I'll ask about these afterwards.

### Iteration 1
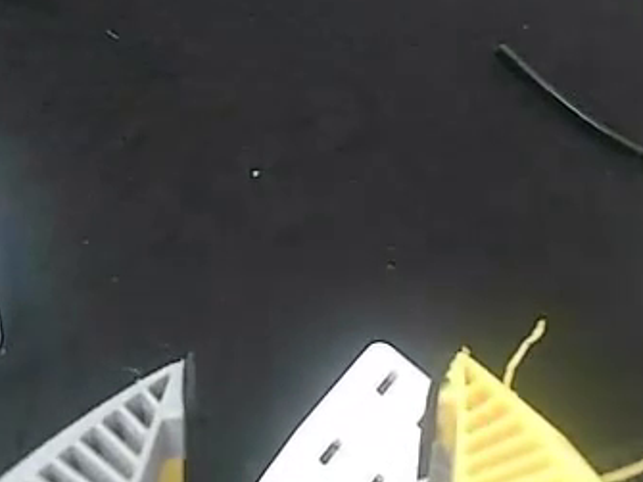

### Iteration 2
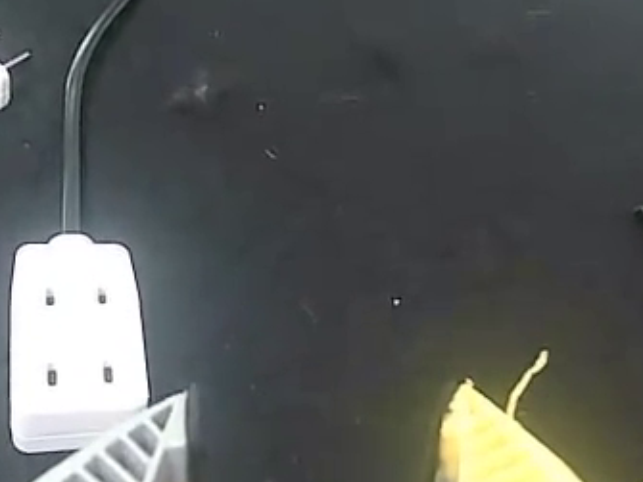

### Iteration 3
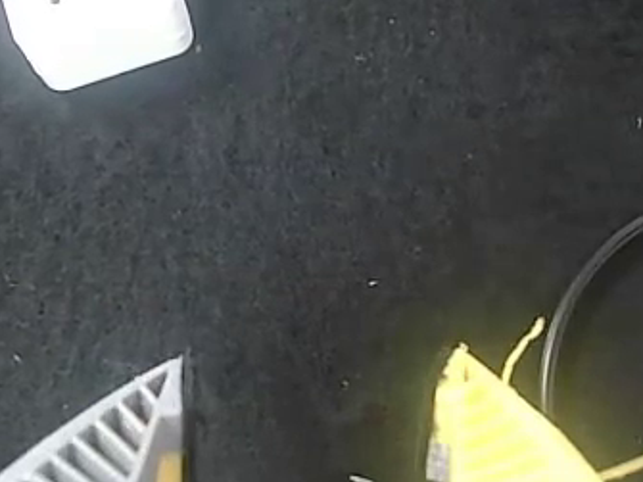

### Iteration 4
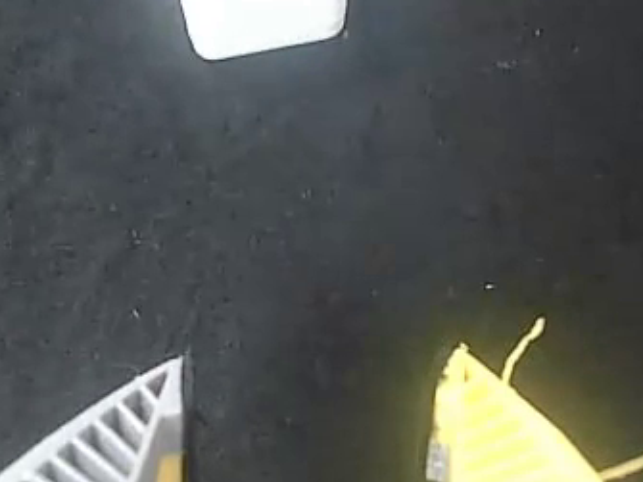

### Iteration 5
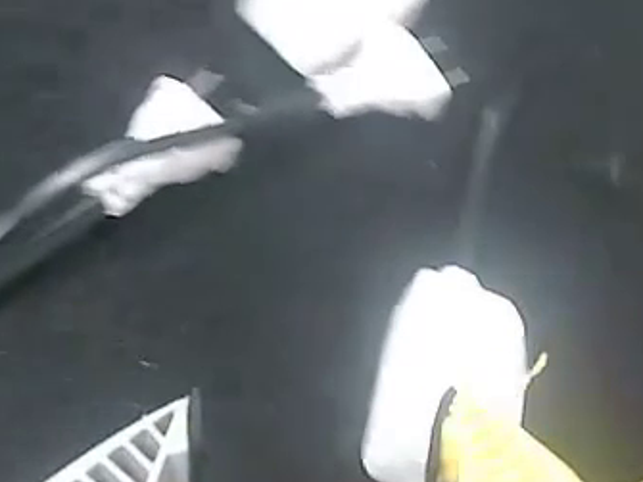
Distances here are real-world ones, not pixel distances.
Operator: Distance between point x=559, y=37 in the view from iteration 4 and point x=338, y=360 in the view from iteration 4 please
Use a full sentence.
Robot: A string stretched from point x=559, y=37 in the view from iteration 4 to point x=338, y=360 in the view from iteration 4 would measure 0.077 meters.
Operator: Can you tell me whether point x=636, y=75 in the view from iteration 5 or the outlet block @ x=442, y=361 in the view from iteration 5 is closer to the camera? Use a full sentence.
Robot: Between point x=636, y=75 in the view from iteration 5 and the outlet block @ x=442, y=361 in the view from iteration 5, the one more in the foreground is the outlet block @ x=442, y=361 in the view from iteration 5.
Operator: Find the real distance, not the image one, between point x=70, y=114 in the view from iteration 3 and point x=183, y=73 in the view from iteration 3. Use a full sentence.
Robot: The straight-line distance between point x=70, y=114 in the view from iteration 3 and point x=183, y=73 in the view from iteration 3 is 0.023 meters.
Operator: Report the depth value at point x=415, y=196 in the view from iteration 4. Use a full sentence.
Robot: From the lens, point x=415, y=196 in the view from iteration 4 is about 0.166 meters away.
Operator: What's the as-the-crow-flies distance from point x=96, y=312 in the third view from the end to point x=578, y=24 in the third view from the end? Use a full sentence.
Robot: As the crow flies, point x=96, y=312 in the third view from the end to point x=578, y=24 in the third view from the end is 0.109 meters.
